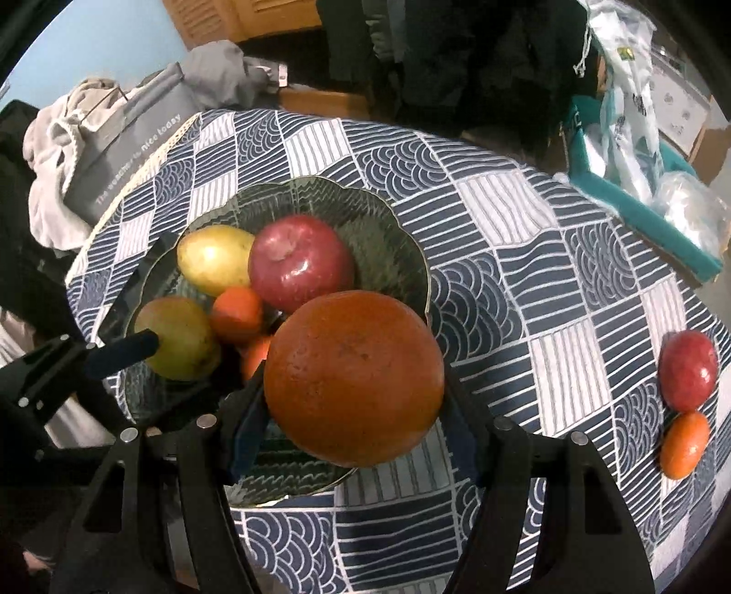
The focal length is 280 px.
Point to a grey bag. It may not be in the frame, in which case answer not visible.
(133, 151)

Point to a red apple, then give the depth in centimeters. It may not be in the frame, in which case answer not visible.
(299, 265), 16.9 cm

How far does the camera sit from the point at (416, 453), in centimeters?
14.0 cm

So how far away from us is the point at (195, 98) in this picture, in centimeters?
39.4 cm

